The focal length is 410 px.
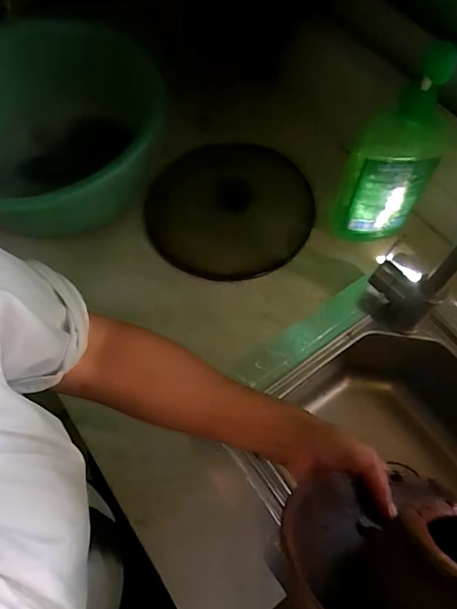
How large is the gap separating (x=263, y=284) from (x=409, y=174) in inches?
8.92

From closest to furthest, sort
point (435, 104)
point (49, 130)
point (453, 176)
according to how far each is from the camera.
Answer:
point (435, 104)
point (453, 176)
point (49, 130)

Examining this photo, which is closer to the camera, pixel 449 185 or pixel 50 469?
pixel 50 469

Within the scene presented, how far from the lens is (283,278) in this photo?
1.939ft

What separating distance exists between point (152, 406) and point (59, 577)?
0.480ft

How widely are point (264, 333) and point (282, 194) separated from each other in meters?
0.239

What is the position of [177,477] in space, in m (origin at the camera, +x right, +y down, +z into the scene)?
(-0.060, 0.207, 0.483)

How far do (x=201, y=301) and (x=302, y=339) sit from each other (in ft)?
0.487

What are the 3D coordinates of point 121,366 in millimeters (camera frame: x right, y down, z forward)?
(-91, 53, 351)

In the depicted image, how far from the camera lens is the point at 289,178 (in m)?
0.666

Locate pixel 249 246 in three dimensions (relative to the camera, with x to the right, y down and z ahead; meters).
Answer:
(0.033, -0.087, 0.631)

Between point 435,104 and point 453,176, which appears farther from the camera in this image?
point 453,176

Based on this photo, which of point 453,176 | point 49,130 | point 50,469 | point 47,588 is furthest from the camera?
point 49,130

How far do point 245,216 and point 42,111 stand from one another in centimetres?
38.9

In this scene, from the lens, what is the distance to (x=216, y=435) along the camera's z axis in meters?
0.367

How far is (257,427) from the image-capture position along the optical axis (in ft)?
1.190

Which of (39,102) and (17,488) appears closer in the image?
(17,488)

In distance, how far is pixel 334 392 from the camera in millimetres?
687

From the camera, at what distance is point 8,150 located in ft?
2.375

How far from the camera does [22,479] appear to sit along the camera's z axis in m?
0.227

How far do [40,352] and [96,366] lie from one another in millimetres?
88

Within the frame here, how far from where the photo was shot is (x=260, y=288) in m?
0.584

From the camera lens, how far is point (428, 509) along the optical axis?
0.272m
